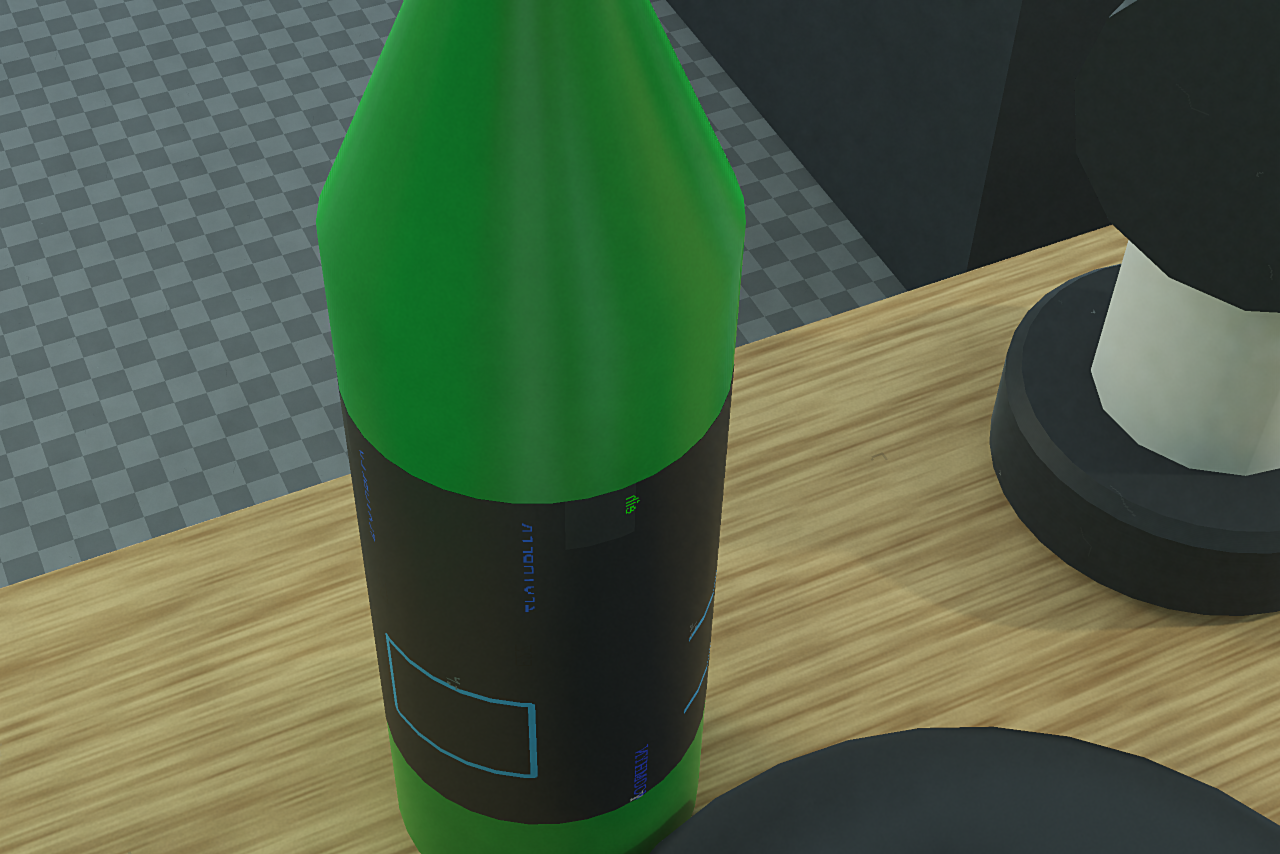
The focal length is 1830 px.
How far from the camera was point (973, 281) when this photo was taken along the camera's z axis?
58.9cm

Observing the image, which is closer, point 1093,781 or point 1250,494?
point 1093,781

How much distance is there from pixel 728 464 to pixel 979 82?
85.0 centimetres

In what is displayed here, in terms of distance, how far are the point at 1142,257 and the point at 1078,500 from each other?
0.221 ft

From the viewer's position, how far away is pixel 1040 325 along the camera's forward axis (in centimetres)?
52.5

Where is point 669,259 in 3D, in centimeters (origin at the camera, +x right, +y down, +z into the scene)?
(0.5, -2.8, 30.1)

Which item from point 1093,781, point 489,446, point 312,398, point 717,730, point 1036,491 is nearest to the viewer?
point 489,446

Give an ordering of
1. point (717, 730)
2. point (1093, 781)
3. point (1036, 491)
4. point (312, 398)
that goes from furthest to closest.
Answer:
point (312, 398), point (1036, 491), point (717, 730), point (1093, 781)

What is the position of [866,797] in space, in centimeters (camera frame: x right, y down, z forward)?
(5.4, 8.9, 43.7)

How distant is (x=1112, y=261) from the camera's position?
23.49 inches

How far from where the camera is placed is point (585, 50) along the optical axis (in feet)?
0.920

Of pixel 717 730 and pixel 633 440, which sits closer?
pixel 633 440

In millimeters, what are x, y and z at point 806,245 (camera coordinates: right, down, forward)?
(142, -155, 1555)

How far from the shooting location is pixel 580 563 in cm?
33.9

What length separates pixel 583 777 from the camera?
15.50 inches

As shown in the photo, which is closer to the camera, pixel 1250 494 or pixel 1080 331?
pixel 1250 494

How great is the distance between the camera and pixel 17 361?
1441 millimetres

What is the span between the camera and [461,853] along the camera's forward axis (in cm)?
42.5

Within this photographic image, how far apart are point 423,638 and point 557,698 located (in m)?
0.030

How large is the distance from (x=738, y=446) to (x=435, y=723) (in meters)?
0.176

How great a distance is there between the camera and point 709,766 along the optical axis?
0.463 metres

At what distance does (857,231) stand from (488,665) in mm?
1244
